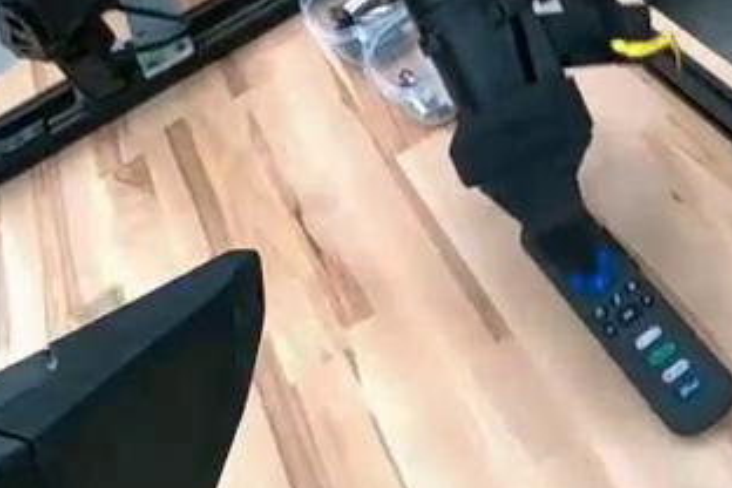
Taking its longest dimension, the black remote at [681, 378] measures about 12.3 centimetres.
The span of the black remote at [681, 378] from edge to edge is 4.2 centimetres.
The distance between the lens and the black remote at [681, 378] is 38.0 centimetres.
